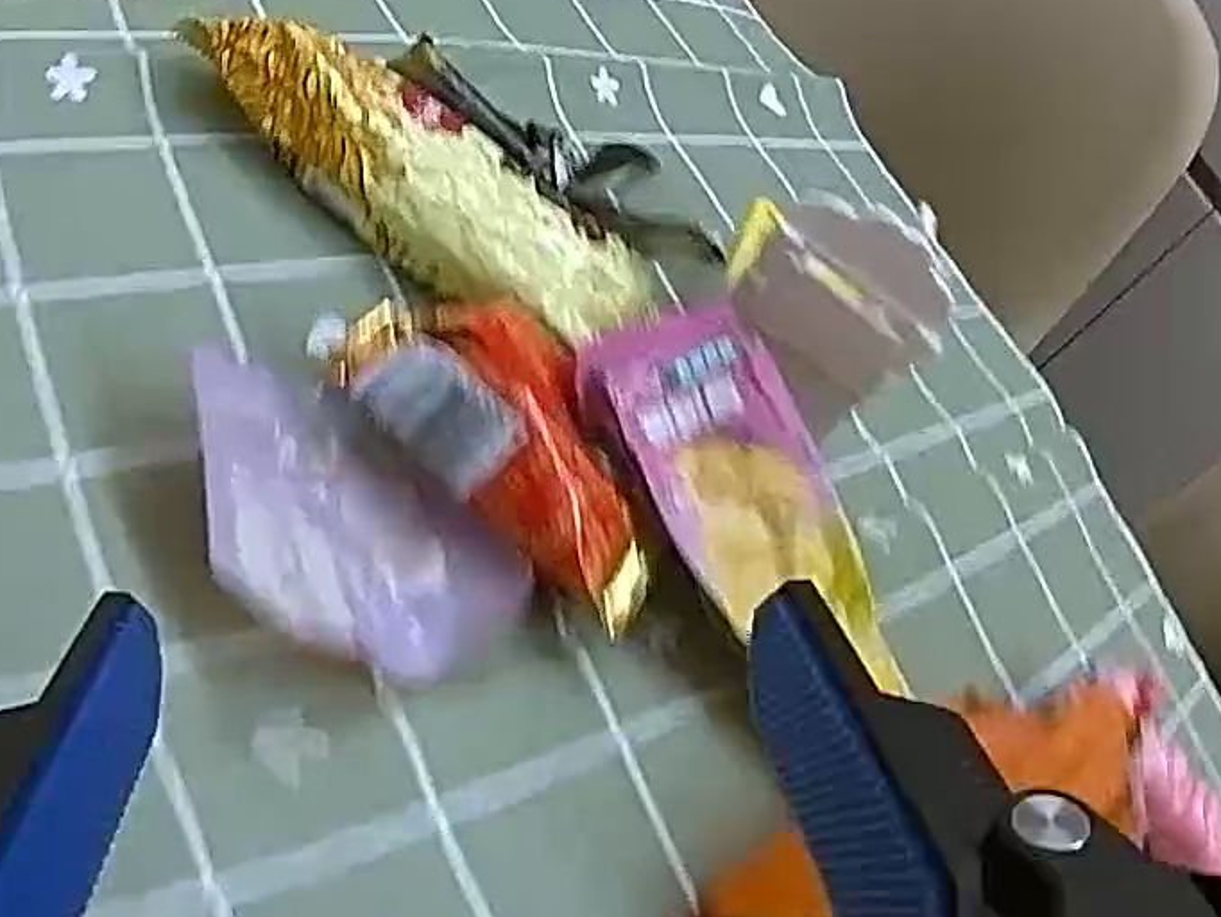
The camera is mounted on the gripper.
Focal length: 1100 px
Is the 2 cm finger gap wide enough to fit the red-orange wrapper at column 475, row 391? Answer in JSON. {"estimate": false}
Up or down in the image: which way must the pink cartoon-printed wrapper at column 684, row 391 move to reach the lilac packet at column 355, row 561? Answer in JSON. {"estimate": "down"}
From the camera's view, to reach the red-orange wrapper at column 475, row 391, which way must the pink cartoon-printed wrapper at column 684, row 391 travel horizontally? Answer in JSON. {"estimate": "left"}
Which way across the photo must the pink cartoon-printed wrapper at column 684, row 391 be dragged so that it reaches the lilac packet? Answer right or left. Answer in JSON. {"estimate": "left"}
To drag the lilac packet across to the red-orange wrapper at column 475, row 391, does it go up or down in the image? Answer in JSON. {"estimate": "up"}
